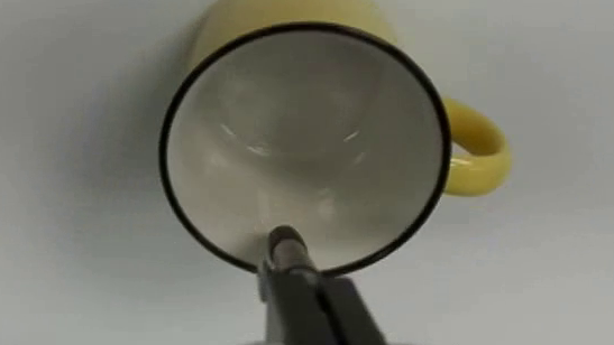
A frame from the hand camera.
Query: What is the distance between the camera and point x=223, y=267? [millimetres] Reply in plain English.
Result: The z-distance from the camera to point x=223, y=267 is 406 mm.
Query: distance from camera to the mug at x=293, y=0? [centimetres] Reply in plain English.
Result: The mug at x=293, y=0 has a depth from the camera of 28.6 cm.
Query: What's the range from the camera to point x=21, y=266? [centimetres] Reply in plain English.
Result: The depth of point x=21, y=266 is 39.9 cm.
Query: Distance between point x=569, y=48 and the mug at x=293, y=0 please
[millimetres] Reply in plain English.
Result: Measured point to point, point x=569, y=48 and the mug at x=293, y=0 are 131 mm apart.
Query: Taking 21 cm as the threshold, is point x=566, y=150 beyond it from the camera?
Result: yes
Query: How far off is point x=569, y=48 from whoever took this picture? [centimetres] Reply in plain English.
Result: From the lens, point x=569, y=48 is about 35.9 cm away.
